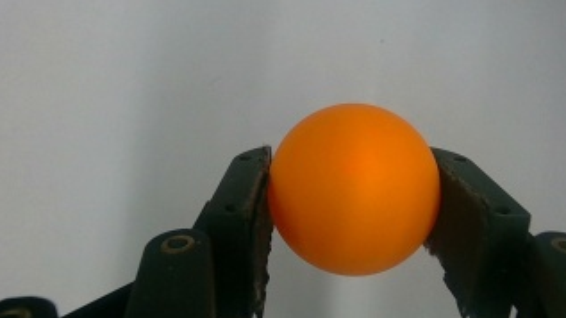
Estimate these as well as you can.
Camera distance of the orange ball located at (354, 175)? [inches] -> 2.8 in
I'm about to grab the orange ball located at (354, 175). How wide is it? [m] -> 0.035 m
